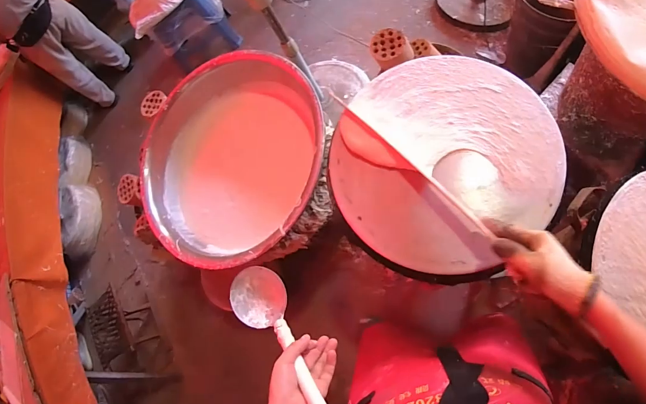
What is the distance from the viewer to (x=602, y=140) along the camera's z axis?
27.33 inches

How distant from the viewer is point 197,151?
96.2 centimetres

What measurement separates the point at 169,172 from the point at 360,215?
650mm

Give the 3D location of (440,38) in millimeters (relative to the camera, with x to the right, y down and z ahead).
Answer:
(506, -774, 1514)

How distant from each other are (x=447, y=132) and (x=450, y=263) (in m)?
0.20

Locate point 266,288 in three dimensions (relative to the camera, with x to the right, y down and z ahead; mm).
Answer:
(-94, 136, 570)

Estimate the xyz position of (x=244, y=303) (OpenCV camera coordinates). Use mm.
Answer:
(-133, 162, 572)

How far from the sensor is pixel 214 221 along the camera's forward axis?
912mm

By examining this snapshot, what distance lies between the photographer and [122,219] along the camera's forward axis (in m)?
1.73

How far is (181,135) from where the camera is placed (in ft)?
3.19

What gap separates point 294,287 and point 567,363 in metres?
0.98

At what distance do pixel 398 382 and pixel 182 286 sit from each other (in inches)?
54.09

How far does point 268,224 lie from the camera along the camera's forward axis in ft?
2.86

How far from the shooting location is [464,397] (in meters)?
0.33

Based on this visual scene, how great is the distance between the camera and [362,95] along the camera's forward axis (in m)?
0.61

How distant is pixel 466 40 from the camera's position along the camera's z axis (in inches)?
58.48
